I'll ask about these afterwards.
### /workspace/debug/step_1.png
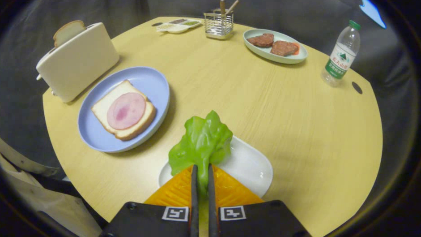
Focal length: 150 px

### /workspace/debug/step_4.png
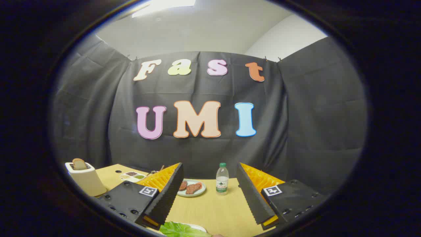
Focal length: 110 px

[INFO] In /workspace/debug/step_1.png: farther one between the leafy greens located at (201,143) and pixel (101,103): Pixel (101,103)
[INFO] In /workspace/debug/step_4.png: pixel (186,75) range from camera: 82.5 centimeters
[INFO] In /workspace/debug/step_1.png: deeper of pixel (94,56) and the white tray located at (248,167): Pixel (94,56)
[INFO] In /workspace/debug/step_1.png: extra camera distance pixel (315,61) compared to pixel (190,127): 18.9 centimeters
